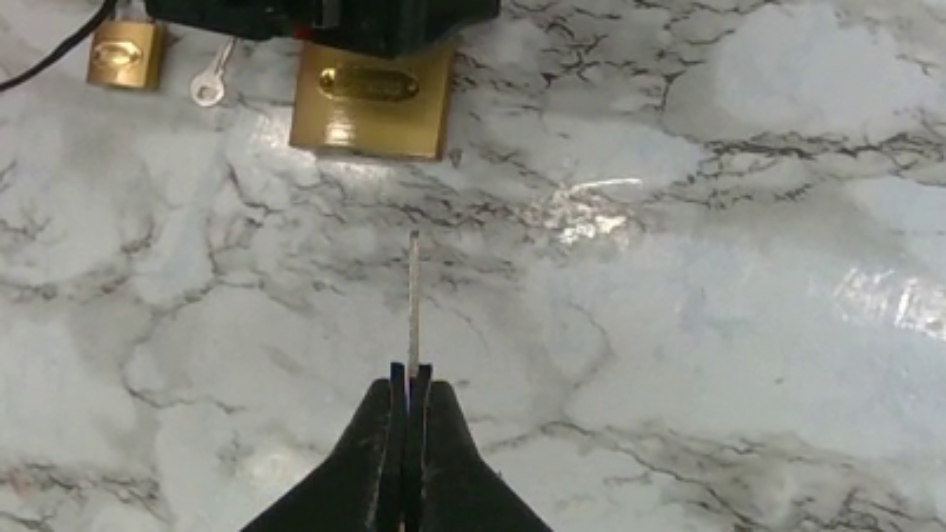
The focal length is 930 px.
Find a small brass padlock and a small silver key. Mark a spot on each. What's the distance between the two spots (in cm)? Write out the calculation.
Small brass padlock: pixel (125, 45), depth ≈ 36.9 cm
Small silver key: pixel (208, 88), depth ≈ 36.8 cm
Gap across the image ≈ 3.8 cm
Depth gap = 36.9 − 36.8 = 0.1 cm
Distance = √(gap across the image² + depth gap²) = √(3.8² + 0.1²) = 3.8 cm
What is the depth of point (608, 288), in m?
0.313
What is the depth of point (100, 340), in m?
0.377
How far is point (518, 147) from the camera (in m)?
0.326
